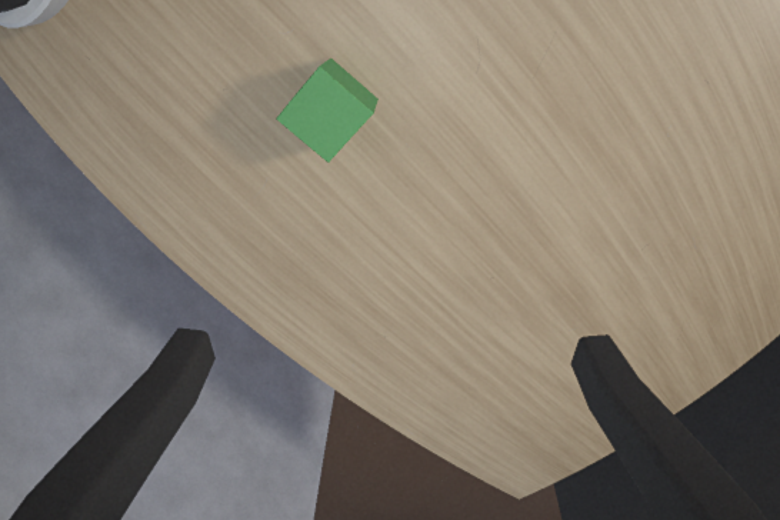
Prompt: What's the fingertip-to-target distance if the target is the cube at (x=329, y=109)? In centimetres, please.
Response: 12.0 cm

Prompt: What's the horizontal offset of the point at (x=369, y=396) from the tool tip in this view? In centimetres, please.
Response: Left by 2.1 cm

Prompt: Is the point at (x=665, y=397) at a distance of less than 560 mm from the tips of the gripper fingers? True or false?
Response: True

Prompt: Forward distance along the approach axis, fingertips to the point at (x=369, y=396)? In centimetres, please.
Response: 14.1 cm

